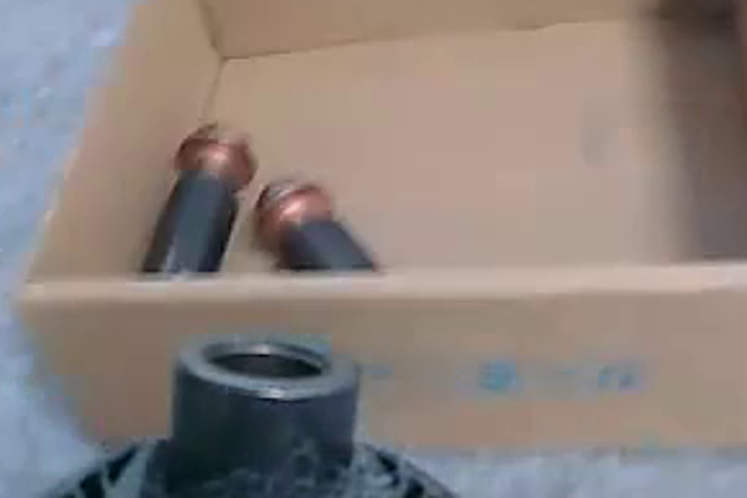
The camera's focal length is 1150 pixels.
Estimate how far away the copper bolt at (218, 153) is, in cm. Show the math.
True size ≈ 2.0 cm
Edges: (182, 142), (256, 165)
Size in pixels = √((256 − 182)² + (165 − 142)²) = 77 px
Depth = focal length × true size ÷ size in pixels = 1150 × 2.0 ÷ 77 = 29.9 cm
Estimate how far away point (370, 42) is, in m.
0.34
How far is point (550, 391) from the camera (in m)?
0.22
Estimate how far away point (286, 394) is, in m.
0.10
